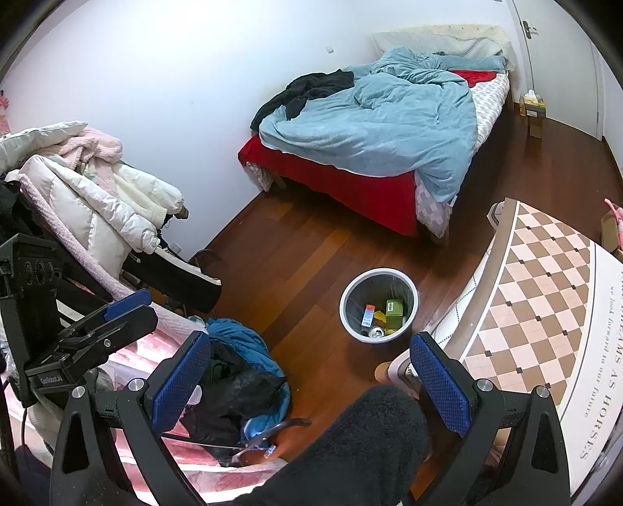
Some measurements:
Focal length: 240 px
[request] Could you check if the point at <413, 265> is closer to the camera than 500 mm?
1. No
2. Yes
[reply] 1
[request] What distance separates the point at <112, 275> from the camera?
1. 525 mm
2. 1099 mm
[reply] 1
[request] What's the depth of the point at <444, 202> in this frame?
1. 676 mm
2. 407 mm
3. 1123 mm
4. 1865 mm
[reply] 1
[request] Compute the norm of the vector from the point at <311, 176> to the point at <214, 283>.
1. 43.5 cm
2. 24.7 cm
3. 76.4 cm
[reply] 3
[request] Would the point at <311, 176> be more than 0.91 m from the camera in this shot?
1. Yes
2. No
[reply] 1
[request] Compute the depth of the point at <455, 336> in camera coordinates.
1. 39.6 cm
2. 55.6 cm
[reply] 1
